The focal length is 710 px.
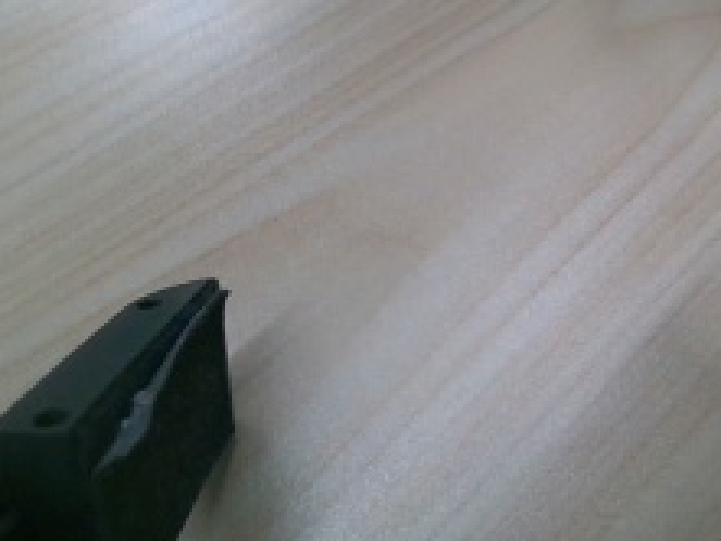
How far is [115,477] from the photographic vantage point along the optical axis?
2.57 inches

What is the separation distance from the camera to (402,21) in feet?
0.461

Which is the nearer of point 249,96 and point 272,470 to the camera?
point 272,470

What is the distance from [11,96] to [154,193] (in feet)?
0.124

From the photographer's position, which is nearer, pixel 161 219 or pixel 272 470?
pixel 272 470

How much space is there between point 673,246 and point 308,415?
64mm

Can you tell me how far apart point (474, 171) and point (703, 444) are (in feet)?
0.187

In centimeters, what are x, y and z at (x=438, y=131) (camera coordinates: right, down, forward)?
(1.4, -2.5, 12.6)

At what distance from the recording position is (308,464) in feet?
0.328

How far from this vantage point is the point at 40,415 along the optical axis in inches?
2.53

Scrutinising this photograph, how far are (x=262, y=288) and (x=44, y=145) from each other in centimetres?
5.0

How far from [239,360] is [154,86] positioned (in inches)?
2.31

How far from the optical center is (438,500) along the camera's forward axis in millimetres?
96

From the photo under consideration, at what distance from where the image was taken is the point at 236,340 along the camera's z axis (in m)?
0.110

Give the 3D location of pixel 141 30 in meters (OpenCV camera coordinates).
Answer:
(-0.042, -0.047, 0.144)

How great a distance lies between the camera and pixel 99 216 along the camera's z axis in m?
0.122

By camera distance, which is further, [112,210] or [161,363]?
[112,210]

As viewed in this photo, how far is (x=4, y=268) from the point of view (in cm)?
11.9

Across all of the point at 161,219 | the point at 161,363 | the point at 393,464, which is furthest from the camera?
the point at 161,219

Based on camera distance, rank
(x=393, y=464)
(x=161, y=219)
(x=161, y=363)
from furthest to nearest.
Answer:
1. (x=161, y=219)
2. (x=393, y=464)
3. (x=161, y=363)

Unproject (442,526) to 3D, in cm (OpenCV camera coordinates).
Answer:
(1.1, 3.5, 9.5)

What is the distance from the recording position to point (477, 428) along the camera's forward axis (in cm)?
10.0

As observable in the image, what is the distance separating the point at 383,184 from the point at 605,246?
3.9cm
